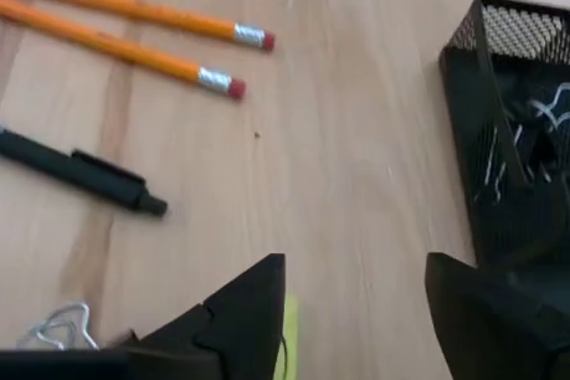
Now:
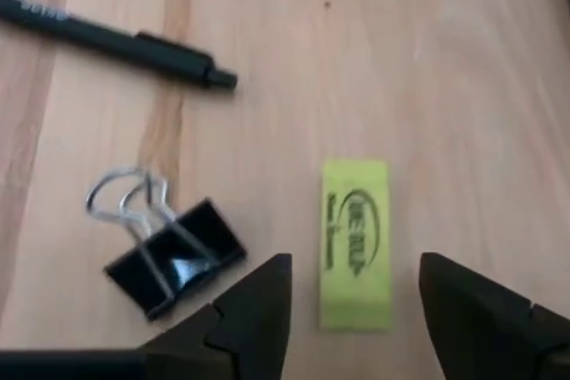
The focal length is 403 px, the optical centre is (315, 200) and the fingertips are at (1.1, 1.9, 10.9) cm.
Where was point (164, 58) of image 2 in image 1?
[98, 182]
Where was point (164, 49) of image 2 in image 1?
[98, 171]
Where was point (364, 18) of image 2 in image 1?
[289, 152]
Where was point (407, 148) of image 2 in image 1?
[316, 281]
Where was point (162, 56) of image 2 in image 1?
[95, 179]
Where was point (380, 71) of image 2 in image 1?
[299, 205]
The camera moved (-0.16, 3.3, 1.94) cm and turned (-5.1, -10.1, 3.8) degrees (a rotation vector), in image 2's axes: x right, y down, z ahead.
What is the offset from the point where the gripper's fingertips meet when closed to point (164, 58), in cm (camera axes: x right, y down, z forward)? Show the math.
Match in image 1: (98, 182)
Lens distortion: small
Without the rotation = (98, 182) rotated by (5.1, 10.1, -3.8) degrees = (180, 160)
Shift in y = 160 − 58 = 102 px
Pixels from centre = 160 − 200 = -40 px
Depth = (focal length × move down − pixels from centre × move ahead) ÷ shift = (403 × 3.3 − (-40) × 1.94) ÷ 102 = (1329.9 − (-77.6)) ÷ 102 = 1407.5 ÷ 102 = 13.8 cm
Right of the camera = (x − centre x) × depth ÷ focal length = (164 − 315) × 13.8 ÷ 403 = -5.2 cm
Down from the camera = (y − centre y) × depth ÷ focal length = (58 − 200) × 13.8 ÷ 403 = -4.9 cm
From the fingertips = (right, down, depth) − fingertips = (-5.2, -4.9, 13.8) − (1.1, 1.9, 10.9) = (-6.3, -6.8, 2.9) cm
Between the fingers? no
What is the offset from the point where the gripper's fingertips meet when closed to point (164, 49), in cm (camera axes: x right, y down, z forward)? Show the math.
Match in image 1: (98, 171)
Lens distortion: small
Without the rotation = (98, 171) rotated by (5.1, 10.1, -3.8) degrees = (179, 149)
Shift in y = 149 − 49 = 100 px
Pixels from centre = 149 − 200 = -51 px
Depth = (focal length × move down − pixels from centre × move ahead) ÷ shift = (403 × 3.3 − (-51) × 1.94) ÷ 100 = (1329.9 − (-98.94)) ÷ 100 = 1428.84 ÷ 100 = 14.3 cm
Right of the camera = (x − centre x) × depth ÷ focal length = (164 − 315) × 14.3 ÷ 403 = -5.4 cm
Down from the camera = (y − centre y) × depth ÷ focal length = (49 − 200) × 14.3 ÷ 403 = -5.4 cm
From the fingertips = (right, down, depth) − fingertips = (-5.4, -5.4, 14.3) − (1.1, 1.9, 10.9) = (-6.5, -7.3, 3.4) cm
Between the fingers? no
